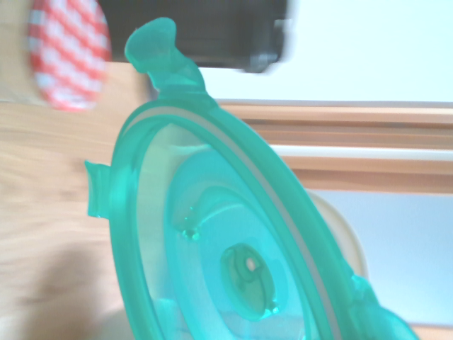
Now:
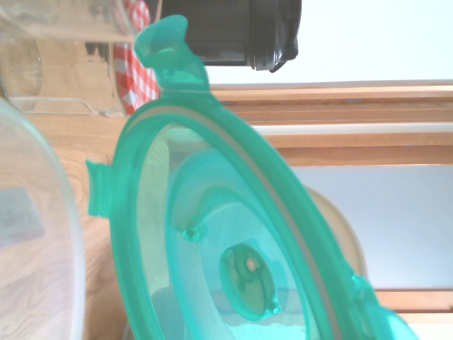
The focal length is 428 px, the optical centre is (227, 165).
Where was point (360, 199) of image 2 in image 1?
[397, 228]
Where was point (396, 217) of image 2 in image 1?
[435, 251]
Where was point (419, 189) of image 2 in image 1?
out of view
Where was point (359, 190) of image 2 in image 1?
[396, 218]
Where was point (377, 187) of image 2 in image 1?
[417, 216]
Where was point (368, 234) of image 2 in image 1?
[404, 266]
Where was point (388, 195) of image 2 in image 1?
[429, 225]
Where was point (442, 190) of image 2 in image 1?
out of view
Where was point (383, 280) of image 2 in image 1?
[419, 318]
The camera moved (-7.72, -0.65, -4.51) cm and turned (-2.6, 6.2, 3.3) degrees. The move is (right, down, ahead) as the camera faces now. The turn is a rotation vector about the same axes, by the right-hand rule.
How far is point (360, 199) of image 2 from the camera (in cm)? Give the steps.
In image 1: (397, 228)
Lens distortion: small
Corrected for the turn = (397, 228) rotated by (2.6, -6.2, -3.3) degrees = (347, 198)
Shift in x = 347 - 360 = -13 px
Pixels from centre = 347 - 227 = 120 px
Depth = (focal length * move right - pixels from centre * move ahead) / shift = (428 * (-7.72) - 120 * (-4.51)) / (-13) = (-3304.16 - (-541.2)) / (-13) = -2762.96 / (-13) = 212.5 cm
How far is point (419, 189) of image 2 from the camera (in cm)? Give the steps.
In image 1: out of view, so can't triangulate
Depth by eye ~ 210.2 cm
